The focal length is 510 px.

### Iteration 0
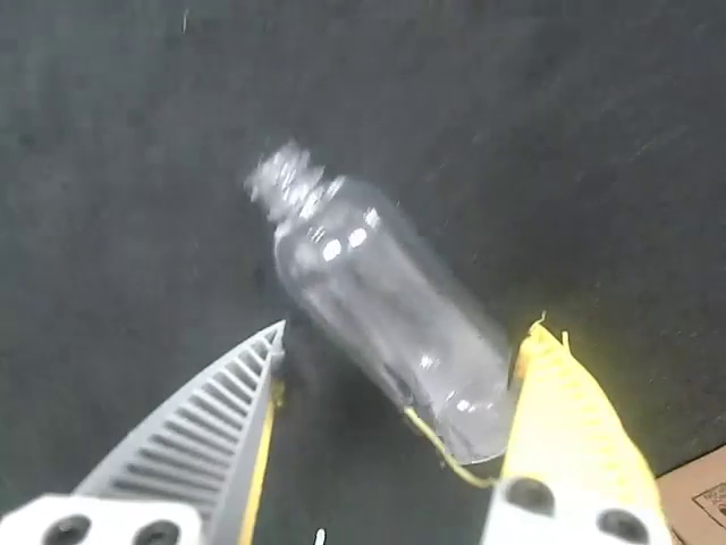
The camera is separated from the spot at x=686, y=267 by 18.4 cm.

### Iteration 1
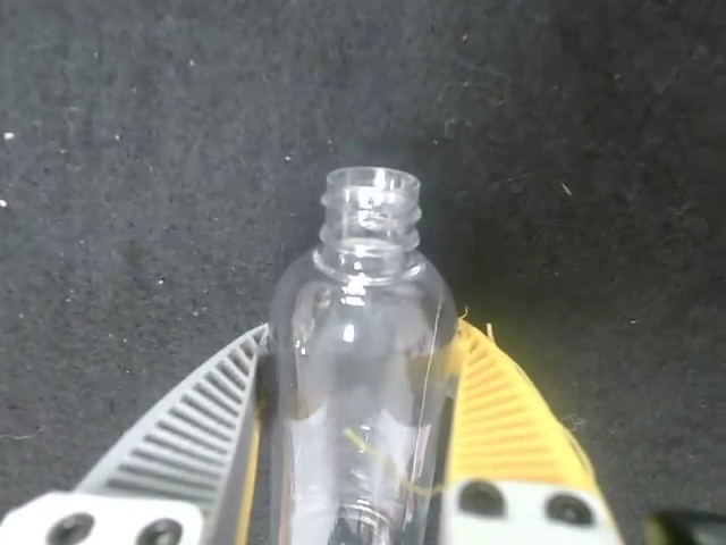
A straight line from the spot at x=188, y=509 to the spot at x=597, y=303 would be 10.1 cm long.
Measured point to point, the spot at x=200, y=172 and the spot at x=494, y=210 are 6.5 cm apart.
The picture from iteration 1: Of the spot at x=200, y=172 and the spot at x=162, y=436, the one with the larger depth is the spot at x=200, y=172.
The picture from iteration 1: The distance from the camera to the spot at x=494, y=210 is 11.6 cm.
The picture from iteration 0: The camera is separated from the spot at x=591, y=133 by 16.8 cm.
